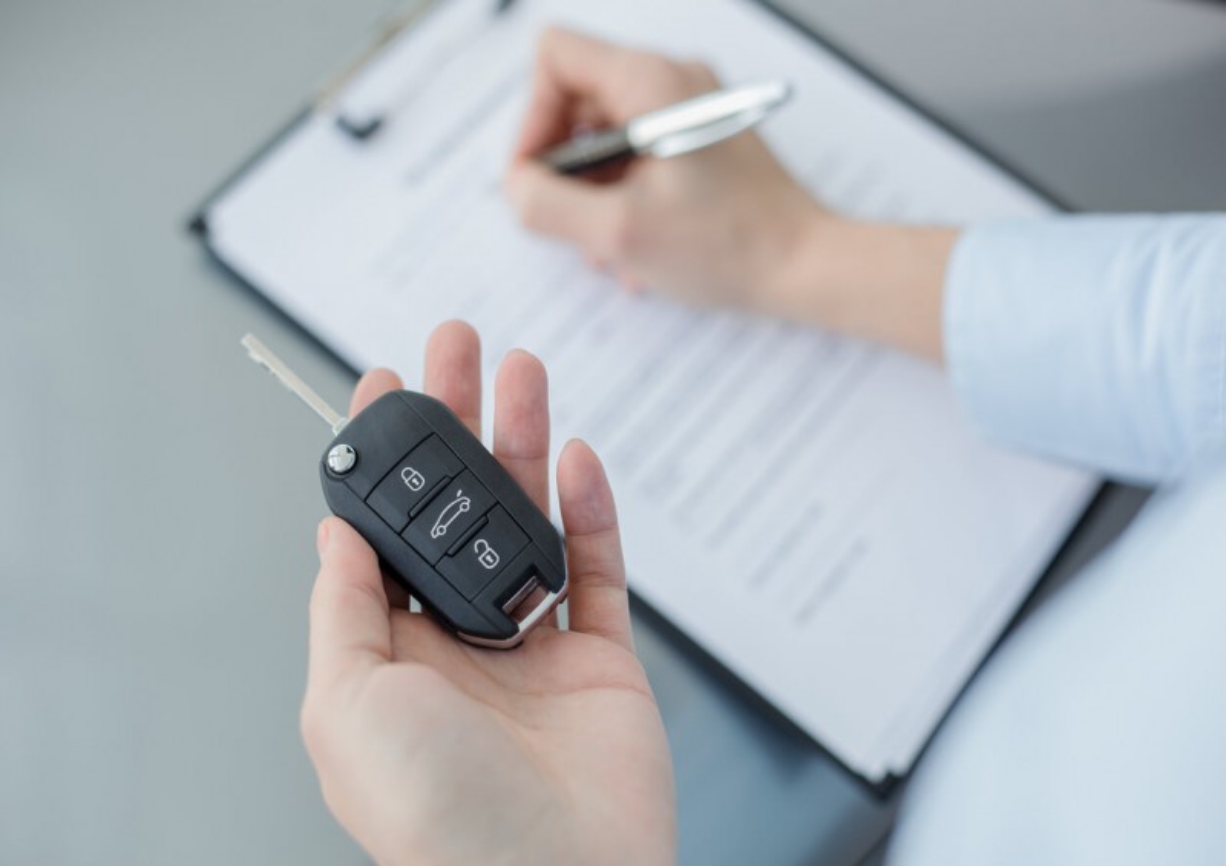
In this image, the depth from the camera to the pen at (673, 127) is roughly 52.0 cm.
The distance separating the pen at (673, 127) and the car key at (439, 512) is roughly 18.0 cm.
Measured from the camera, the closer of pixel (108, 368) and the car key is the car key.
